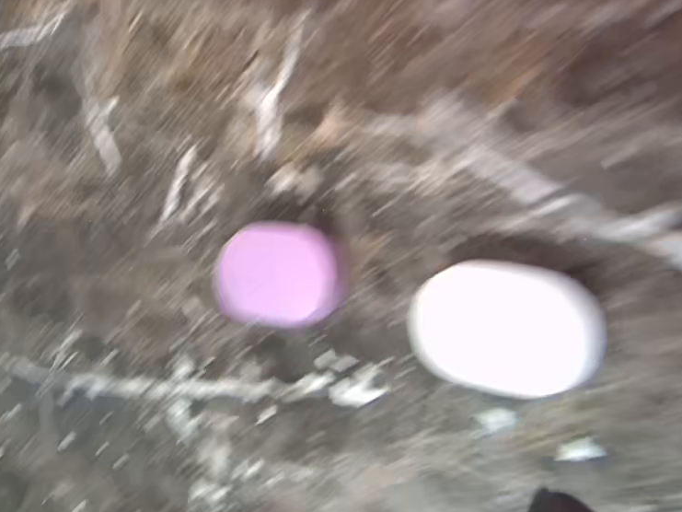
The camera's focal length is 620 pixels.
Prompt: Quick one: point <463, 235> nearer the lens than point <136, 17>?
Response: Yep

Prompt: From the camera's viewpoint, is point <203, 28> closer in than point <517, 78>?
Response: Nope

Prompt: What's the camera depth reading for point <254, 502>?
Response: 30.9 cm

